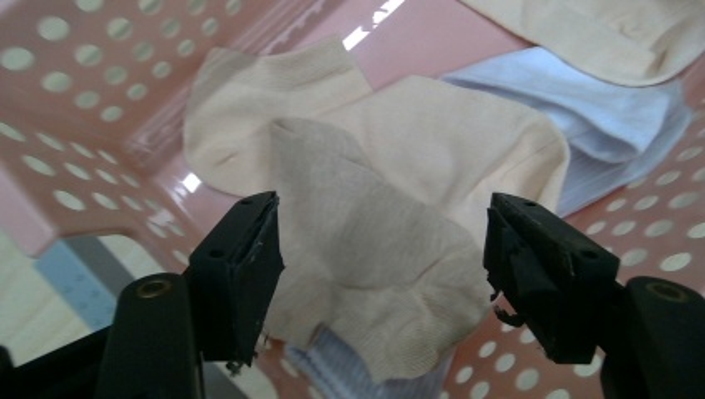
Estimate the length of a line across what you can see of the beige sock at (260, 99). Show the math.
True span ≈ 9.2 cm
Opposite edges: (191, 167), (321, 41)
Span in the image = √((321 - 191)² + (167 - 41)²) = 181 px
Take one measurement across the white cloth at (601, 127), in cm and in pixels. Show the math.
True span ≈ 8.2 cm
Opposite edges: (534, 49), (642, 175)
Span in the image = √((642 - 534)² + (175 - 49)²) = 166 px
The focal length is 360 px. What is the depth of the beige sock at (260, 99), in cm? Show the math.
Depth = focal length · true span / span in the image = 360 · 9.2 / 181 = 18.3 cm
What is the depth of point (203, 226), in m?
0.18
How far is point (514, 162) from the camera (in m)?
0.17
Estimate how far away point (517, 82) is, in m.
0.17
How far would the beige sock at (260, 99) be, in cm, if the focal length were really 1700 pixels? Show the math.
Depth = focal length · true span / span in the image = 1700 · 9.2 / 181 = 86.4 cm
